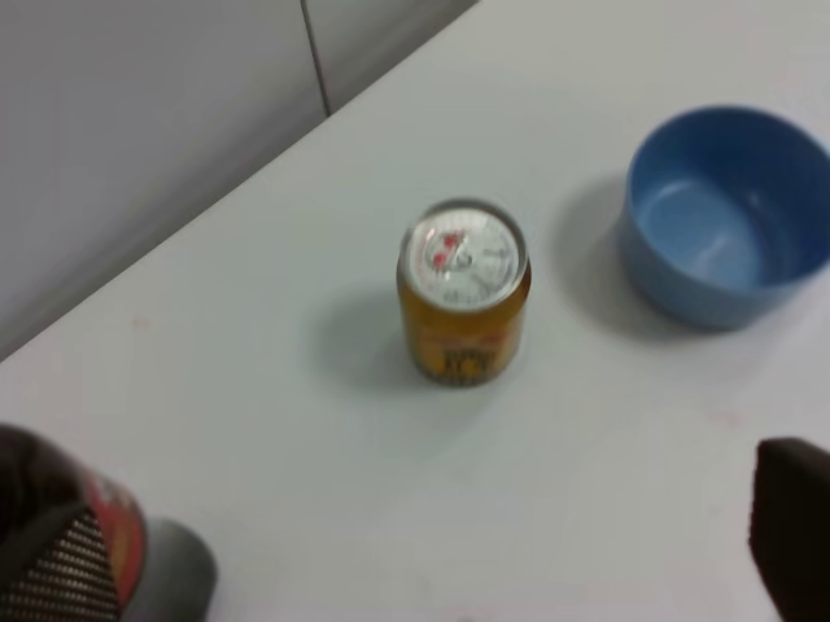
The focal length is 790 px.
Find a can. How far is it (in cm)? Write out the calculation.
Location: (462, 262)
Opposite edges: (398, 291), (528, 291)
Size in pixels = 528 − 398 = 130 px
Real size ≈ 6.0 cm
Depth = focal length × real size ÷ size in pixels = 790 × 6.0 ÷ 130 = 36.5 cm
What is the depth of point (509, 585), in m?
0.383
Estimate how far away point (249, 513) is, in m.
0.405
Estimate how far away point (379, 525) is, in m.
0.399
